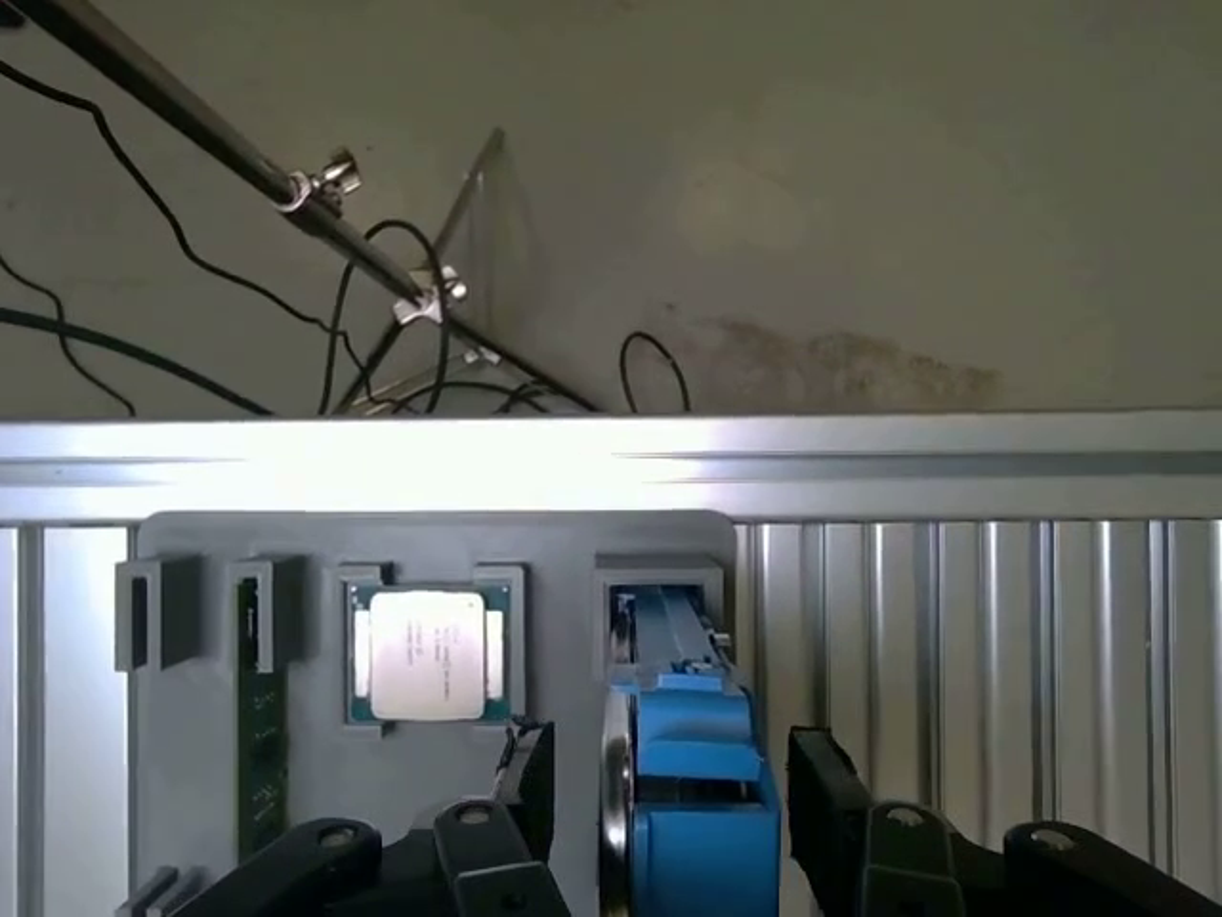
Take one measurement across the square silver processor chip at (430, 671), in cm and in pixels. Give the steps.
Physical size ≈ 4.2 cm
Endpoints: (430, 591), (430, 719)
Size in the image = 719 − 591 = 128 px
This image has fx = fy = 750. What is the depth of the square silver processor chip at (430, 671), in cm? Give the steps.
Distance = focal length × physical size ÷ size in the image = 750 × 4.2 ÷ 128 = 24.6 cm
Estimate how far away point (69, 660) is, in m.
0.266
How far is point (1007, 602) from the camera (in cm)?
26.2
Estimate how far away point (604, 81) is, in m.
1.119
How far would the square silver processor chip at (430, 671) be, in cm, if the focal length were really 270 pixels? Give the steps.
Distance = focal length × physical size ÷ size in the image = 270 × 4.2 ÷ 128 = 8.9 cm
